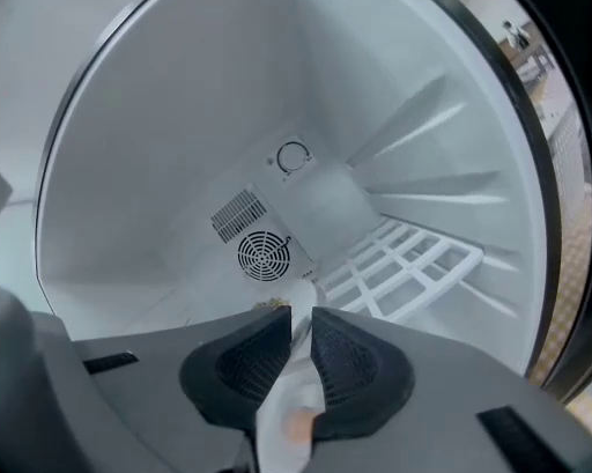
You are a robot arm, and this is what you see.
Q: Checking: how far is the spot at pixel (235, 289) from my camera right now? Tell me briefly.
A: 0.289 m or so.
Q: how far is the spot at pixel (231, 309) from the spot at pixel (333, 198) in real life
Tell me briefly.
A: 0.259 m or so.
Q: How far does the spot at pixel (231, 309) lie from the point of view of this shot? Tell me briefly.
A: 0.298 m from the camera.
Q: From this vantage point, how far off is the spot at pixel (333, 198)? Tell me briefly.
A: Roughly 0.239 m.
Q: What distance separates the spot at pixel (235, 289) from the spot at pixel (324, 74)? Tell me briefly.
A: Around 0.311 m.
